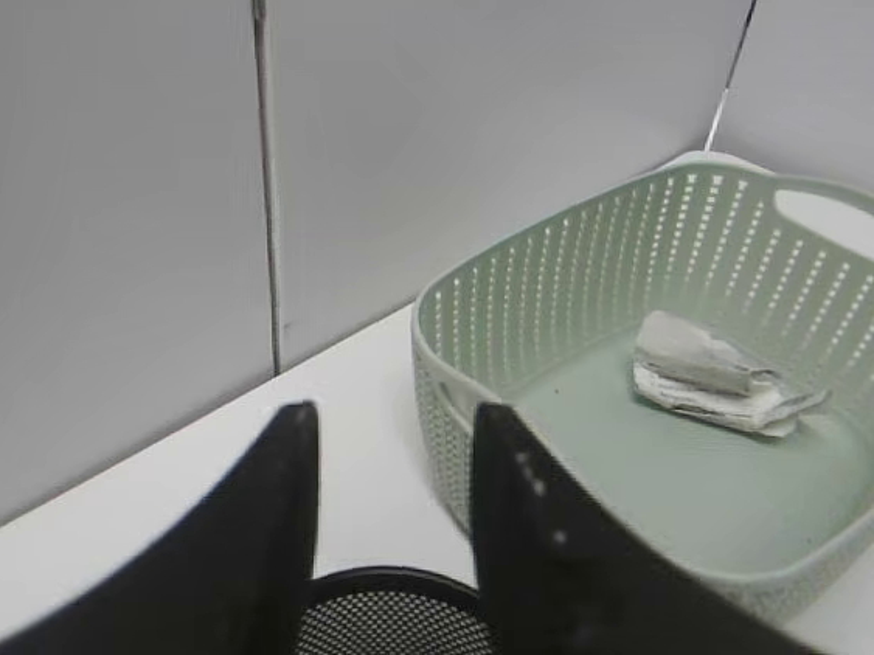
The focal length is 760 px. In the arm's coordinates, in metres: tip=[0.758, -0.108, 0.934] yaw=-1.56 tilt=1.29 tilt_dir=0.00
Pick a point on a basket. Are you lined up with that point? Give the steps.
Basket: at (502, 362)
Where the gripper would land, going straight down: below the picture
Offset right in the picture ~ 0.060 m
Offset up in the picture ~ 0.174 m
Picture right, in the arm's axes = (cos(yaw), sin(yaw)) = (cos(-1.56), sin(-1.56)) = (0.011, -1.000)
Picture up, in the arm's axes = (-sin(yaw), cos(yaw)) = (1.000, 0.011)
Move = offset right * picture right + offset up * picture up = 0.060 * (0.011, -1.000) + 0.174 * (1.000, 0.011) = (0.175, -0.058) m
Goal = tip + move = (0.758, -0.108) + (0.175, -0.058) = (0.933, -0.166) m
Length of the move = sqrt(0.175**2 + (-0.058)**2) = 0.184 m
Lined up (within 0.02 m)? 0.184 >= 0.02, so no
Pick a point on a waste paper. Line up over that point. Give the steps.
Waste paper: at (713, 371)
Where the gripper would land, going straight down: below the picture
Offset right in the picture ~ 0.154 m
Offset up in the picture ~ 0.172 m
Picture right, in the arm's axes = (cos(yaw), sin(yaw)) = (cos(-1.56), sin(-1.56)) = (0.011, -1.000)
Picture up, in the arm's axes = (-sin(yaw), cos(yaw)) = (1.000, 0.011)
Move = offset right * picture right + offset up * picture up = 0.154 * (0.011, -1.000) + 0.172 * (1.000, 0.011) = (0.174, -0.152) m
Goal = tip + move = (0.758, -0.108) + (0.174, -0.152) = (0.932, -0.260) m
Length of the move = sqrt(0.174**2 + (-0.152)**2) = 0.231 m
Lined up before moving (within 0.02 m)? 0.231 >= 0.02, so no
